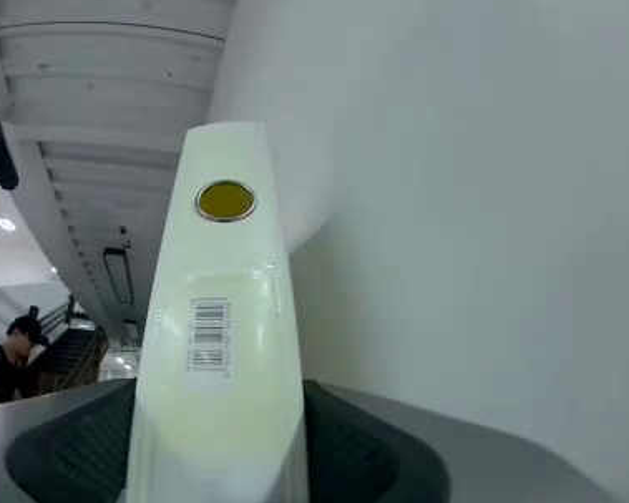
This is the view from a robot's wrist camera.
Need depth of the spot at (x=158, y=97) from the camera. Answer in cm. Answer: Around 112.0 cm
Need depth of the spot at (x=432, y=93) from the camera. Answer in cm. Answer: Around 15.3 cm
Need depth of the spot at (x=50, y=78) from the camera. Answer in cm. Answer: Around 71.1 cm
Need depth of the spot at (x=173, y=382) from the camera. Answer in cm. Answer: Around 7.3 cm
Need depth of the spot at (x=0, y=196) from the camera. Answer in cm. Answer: Around 200.0 cm
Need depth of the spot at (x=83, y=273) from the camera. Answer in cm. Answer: Around 217.8 cm
